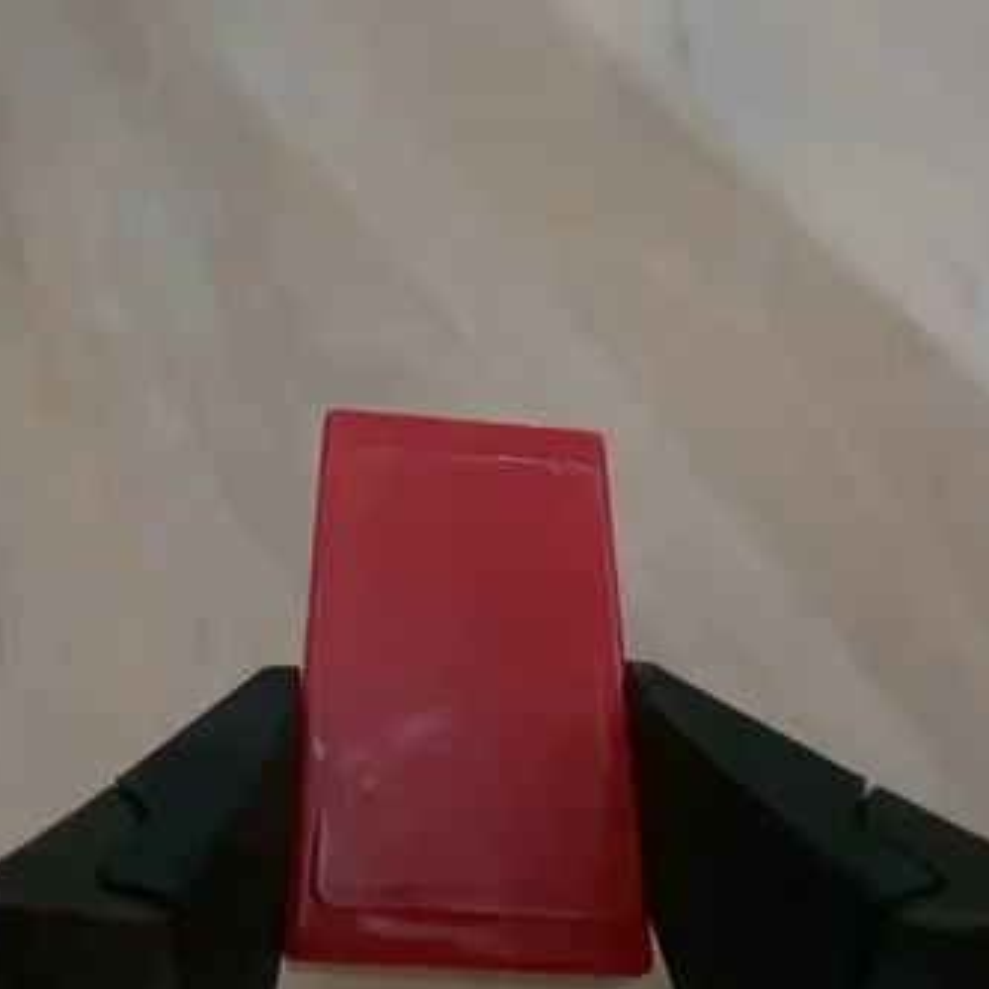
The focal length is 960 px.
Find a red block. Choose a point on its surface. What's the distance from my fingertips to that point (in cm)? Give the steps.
Where the fingertips would meet: at (452, 702), depth ≈ 10.9 cm
Red block: at (464, 862), depth ≈ 9.1 cm
Forward = object depth - fingertip depth = 9.1 - 10.9 = -1.8 cm
Right of the fingertips ≈ -0.1 cm
Down from the fingertips ≈ 1.2 cm
Total distance = √(forward² + right² + down²) = √((-1.8)² + (-0.1)² + 1.2²) = 2.2 cm
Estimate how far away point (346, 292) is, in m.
0.194
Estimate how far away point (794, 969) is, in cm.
6.7
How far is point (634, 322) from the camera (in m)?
0.177
